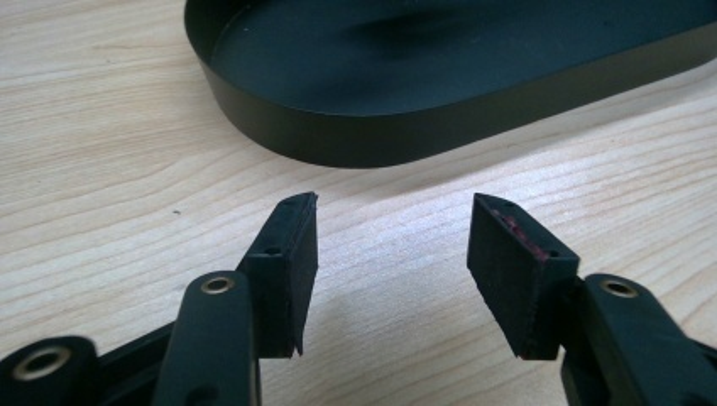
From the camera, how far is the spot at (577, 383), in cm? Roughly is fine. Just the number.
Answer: 6
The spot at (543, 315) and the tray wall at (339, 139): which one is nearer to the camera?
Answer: spot at (543, 315)
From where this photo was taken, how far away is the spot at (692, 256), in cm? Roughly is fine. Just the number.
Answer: 13
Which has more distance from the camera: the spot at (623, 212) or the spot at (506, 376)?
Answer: spot at (623, 212)
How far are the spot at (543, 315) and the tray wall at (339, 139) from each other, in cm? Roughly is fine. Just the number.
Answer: 9
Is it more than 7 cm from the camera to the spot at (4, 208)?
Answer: Yep.
